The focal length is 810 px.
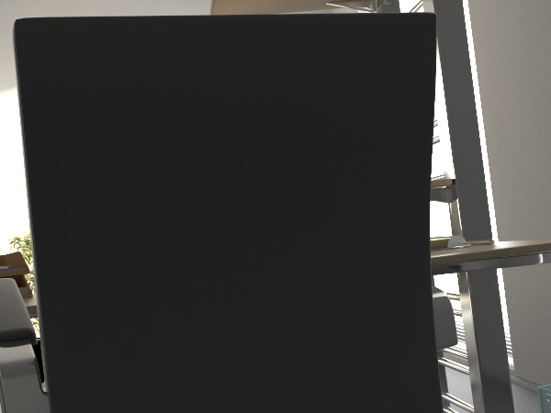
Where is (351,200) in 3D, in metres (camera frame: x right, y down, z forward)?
(0.09, -0.01, 0.98)

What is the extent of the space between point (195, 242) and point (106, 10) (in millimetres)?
5902

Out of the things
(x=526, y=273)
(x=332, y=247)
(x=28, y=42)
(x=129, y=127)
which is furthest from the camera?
(x=526, y=273)

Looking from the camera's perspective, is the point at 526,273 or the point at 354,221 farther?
the point at 526,273

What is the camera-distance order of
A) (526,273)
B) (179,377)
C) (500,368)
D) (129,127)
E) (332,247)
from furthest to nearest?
(526,273) > (500,368) > (332,247) > (179,377) > (129,127)

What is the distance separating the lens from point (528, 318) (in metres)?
3.60

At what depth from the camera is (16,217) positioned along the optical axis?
6.29 metres

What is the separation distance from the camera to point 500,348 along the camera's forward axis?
1.88 metres

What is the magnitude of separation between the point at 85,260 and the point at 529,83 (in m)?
2.82

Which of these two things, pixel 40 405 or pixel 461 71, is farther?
pixel 461 71

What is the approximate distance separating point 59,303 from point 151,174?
169mm

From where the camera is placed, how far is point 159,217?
0.90 m

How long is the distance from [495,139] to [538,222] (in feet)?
1.70

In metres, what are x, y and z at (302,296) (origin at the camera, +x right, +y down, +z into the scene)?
(0.03, 0.11, 0.98)

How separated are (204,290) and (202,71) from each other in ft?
0.81

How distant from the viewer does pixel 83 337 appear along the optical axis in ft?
2.90

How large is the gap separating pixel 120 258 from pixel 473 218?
3.87 ft

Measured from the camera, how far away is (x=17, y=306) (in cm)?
105

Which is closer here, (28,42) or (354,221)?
(28,42)

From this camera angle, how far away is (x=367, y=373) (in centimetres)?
101

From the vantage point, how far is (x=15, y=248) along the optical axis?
6.27m

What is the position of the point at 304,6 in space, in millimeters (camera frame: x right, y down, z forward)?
(84, -578, 2376)

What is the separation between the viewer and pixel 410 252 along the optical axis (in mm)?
1027
